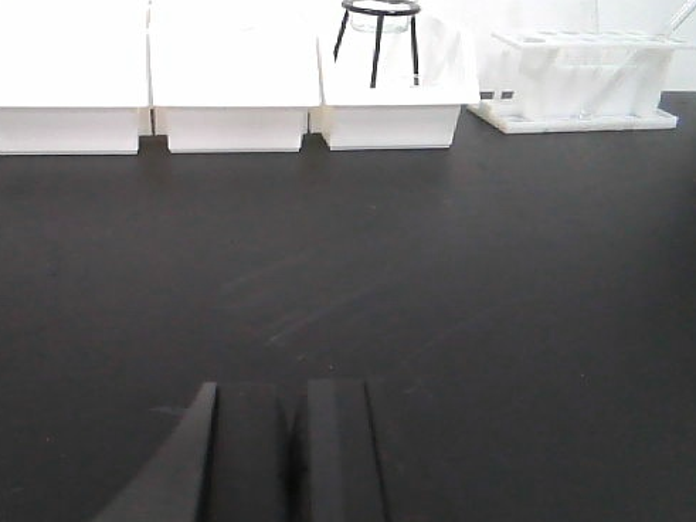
The z-distance from the camera to pixel (x=190, y=267) is 471mm.
The z-distance from the camera to pixel (x=330, y=423) is 99mm.
The z-distance from the camera to pixel (x=158, y=216) is 535mm.
The z-distance from the camera to pixel (x=552, y=20) is 904mm.
The z-distance from the camera to pixel (x=236, y=114) is 645mm.
The z-distance from the camera to pixel (x=554, y=314) is 462mm.
